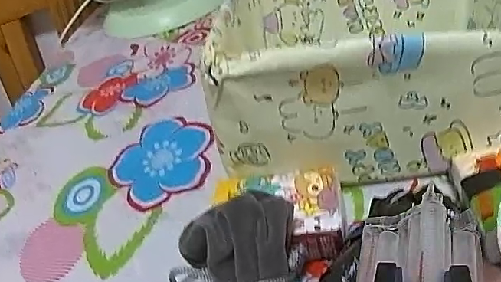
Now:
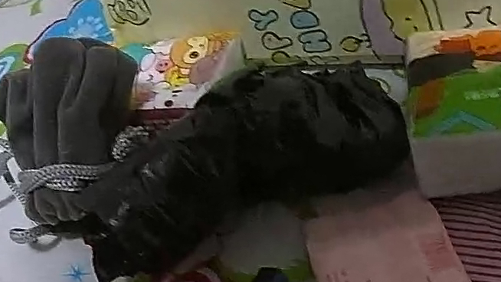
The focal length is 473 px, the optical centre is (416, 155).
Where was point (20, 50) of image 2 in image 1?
[101, 173]
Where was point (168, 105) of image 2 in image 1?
[318, 229]
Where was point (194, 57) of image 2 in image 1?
[316, 190]
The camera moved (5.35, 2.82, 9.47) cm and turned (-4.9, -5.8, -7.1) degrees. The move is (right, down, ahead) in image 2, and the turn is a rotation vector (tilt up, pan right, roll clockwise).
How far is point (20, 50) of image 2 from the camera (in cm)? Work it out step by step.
Match in image 1: (101, 173)
Lens distortion: too large to triangulate
Estimated depth: about 21.4 cm
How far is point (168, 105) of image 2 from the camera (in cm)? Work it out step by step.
Match in image 1: (318, 229)
Lens distortion: too large to triangulate
Estimated depth: about 14.3 cm
